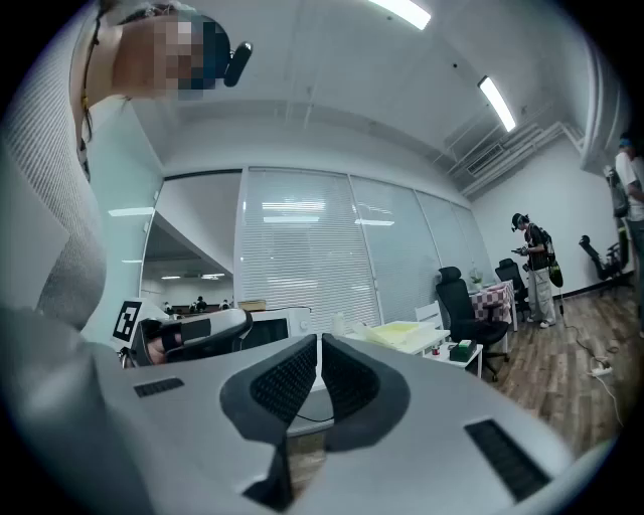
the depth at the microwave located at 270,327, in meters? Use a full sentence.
The scene depth at the microwave located at 270,327 is 0.65 metres.
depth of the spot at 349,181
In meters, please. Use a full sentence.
The depth of the spot at 349,181 is 1.56 metres.
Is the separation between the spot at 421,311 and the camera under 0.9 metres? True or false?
False
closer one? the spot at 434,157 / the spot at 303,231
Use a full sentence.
Of the two, the spot at 434,157 and the spot at 303,231, the one nearest the camera is the spot at 303,231.
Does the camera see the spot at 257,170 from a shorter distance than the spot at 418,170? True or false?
True
